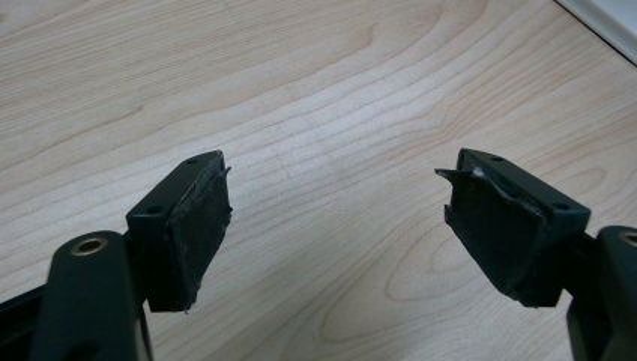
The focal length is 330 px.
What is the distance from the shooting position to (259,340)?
0.12 metres

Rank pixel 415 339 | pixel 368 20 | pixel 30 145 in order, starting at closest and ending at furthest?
pixel 415 339
pixel 30 145
pixel 368 20

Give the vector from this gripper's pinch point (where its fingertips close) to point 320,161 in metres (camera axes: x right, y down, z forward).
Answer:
(-0.004, -0.004, 0.045)

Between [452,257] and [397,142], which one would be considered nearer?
[452,257]

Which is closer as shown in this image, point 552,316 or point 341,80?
point 552,316

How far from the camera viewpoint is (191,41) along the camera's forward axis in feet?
0.59

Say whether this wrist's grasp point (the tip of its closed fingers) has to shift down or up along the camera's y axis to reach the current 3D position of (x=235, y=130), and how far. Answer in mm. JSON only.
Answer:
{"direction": "up", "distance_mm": 20}

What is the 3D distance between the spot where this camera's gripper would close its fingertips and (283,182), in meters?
0.04

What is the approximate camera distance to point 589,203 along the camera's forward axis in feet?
0.50

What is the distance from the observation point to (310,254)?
0.440ft

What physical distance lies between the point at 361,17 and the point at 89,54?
6.01 inches

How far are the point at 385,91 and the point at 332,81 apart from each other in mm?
28

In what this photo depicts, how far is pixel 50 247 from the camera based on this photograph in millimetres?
128

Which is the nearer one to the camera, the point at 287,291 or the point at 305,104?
the point at 287,291

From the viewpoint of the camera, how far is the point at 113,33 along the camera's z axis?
0.18 metres

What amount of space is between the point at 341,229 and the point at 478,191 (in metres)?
0.06

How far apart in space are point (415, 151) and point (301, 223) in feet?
0.22

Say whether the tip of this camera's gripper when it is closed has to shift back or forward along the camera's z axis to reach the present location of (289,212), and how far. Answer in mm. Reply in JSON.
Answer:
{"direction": "forward", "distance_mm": 34}

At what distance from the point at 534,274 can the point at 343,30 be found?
0.536ft

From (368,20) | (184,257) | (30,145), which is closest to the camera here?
(184,257)

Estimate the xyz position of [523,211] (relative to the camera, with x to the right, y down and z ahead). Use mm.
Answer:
(47, 7, 74)

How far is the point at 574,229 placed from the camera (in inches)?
2.75

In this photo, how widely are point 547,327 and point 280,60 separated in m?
0.17

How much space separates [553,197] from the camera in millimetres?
74

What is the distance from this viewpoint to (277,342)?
120 millimetres

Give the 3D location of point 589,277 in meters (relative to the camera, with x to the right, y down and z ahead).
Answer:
(0.056, 0.020, 0.067)

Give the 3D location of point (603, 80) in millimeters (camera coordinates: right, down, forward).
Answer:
(164, -58, 187)
